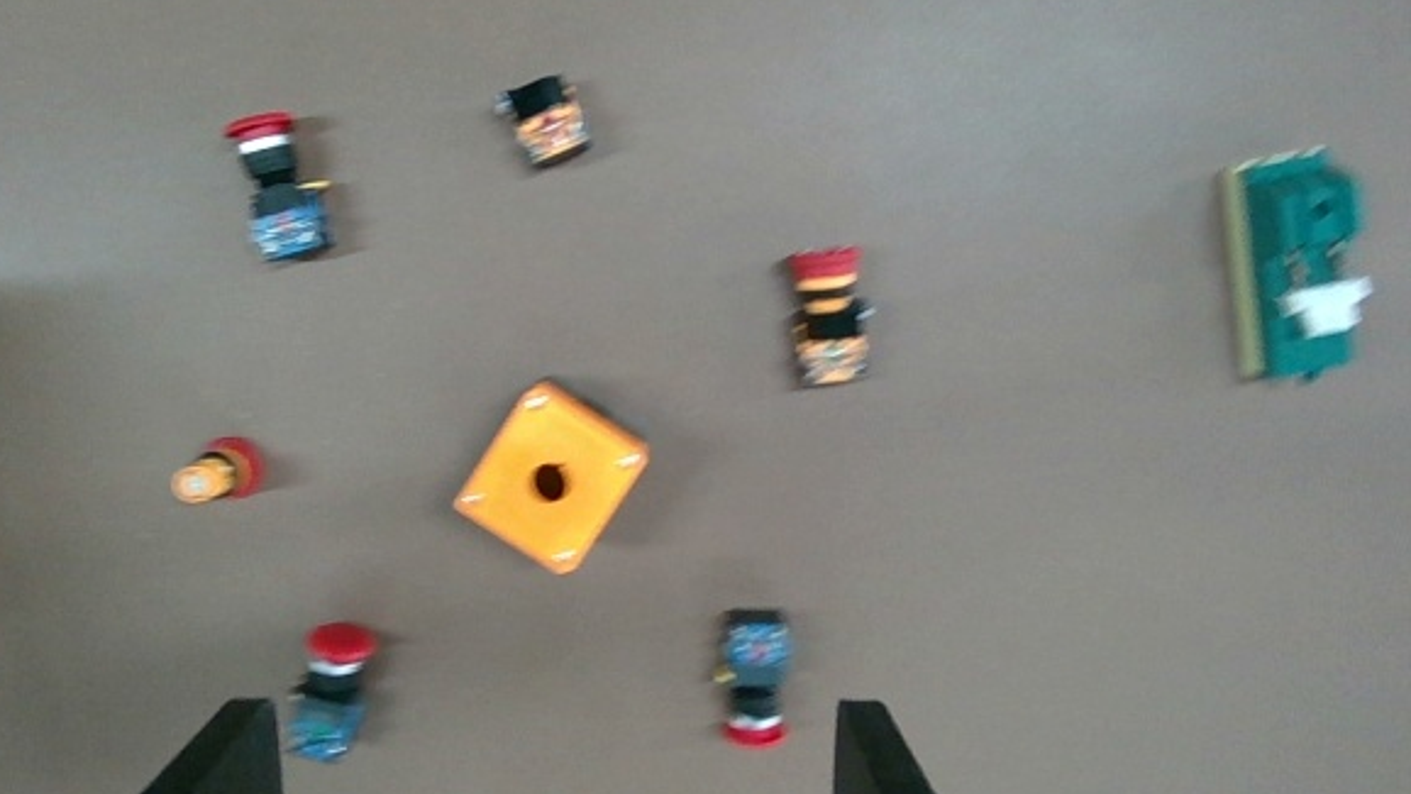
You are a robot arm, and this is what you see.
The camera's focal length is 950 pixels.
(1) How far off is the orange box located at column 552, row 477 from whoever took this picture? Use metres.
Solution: 0.516 metres
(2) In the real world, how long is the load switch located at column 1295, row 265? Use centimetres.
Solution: 12.3 centimetres
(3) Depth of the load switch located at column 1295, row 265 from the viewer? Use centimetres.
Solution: 50.4 centimetres
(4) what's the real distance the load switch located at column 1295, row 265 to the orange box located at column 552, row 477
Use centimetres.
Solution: 41.6 centimetres
